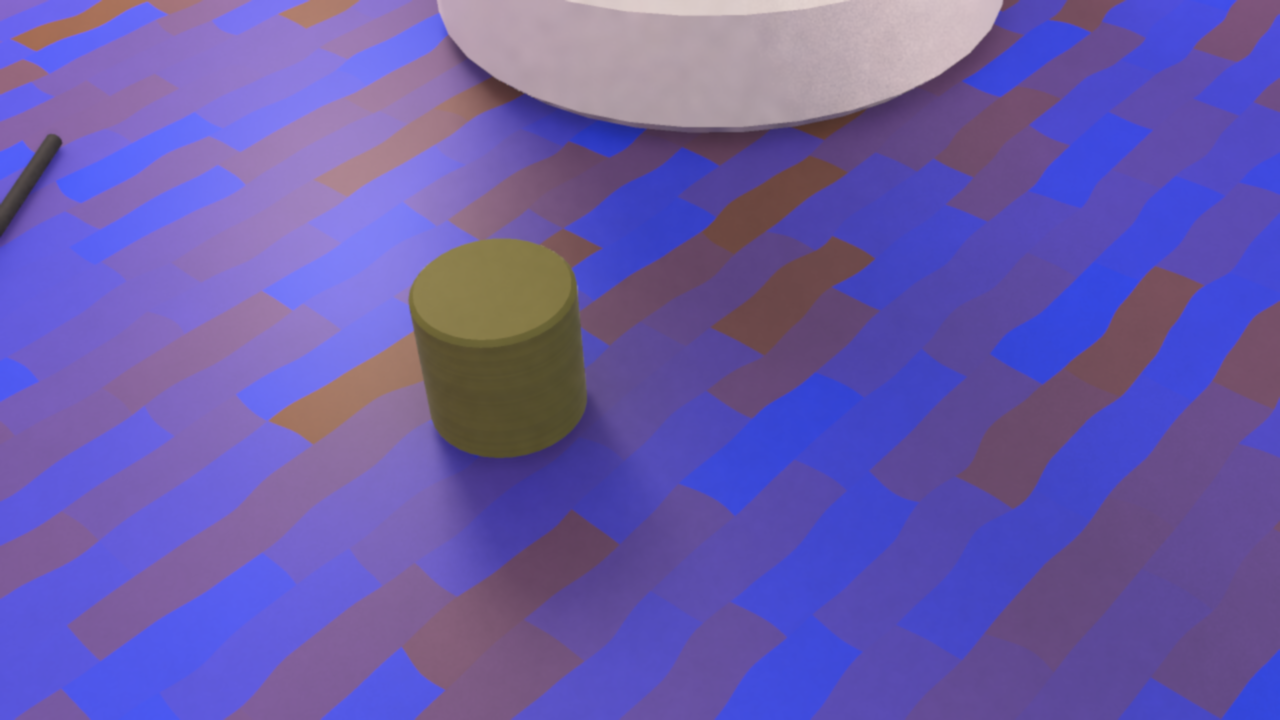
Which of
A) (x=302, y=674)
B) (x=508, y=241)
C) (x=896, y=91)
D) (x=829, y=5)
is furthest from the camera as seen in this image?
(x=896, y=91)

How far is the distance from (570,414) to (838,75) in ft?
0.35

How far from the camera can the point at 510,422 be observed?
23.4 centimetres

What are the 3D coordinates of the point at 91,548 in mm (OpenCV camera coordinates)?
(-90, 31, 229)

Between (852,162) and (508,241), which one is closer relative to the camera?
(508,241)

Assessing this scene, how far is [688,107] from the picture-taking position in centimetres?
30.3

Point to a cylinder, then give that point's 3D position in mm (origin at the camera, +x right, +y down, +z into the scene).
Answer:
[500,346], at (-22, -2, 222)

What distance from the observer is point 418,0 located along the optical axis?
0.36 meters

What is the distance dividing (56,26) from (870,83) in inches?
8.19

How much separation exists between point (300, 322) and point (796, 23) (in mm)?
118

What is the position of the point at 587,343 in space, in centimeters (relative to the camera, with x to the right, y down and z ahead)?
(-1.0, -0.3, 26.1)

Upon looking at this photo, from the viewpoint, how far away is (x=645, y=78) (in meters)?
0.30

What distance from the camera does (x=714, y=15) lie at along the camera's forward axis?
0.943 ft

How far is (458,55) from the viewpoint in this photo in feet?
1.12

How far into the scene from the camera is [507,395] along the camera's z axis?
22.9 centimetres

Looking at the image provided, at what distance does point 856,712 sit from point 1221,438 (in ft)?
0.28

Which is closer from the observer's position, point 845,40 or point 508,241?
point 508,241

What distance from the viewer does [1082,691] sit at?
20.2 centimetres
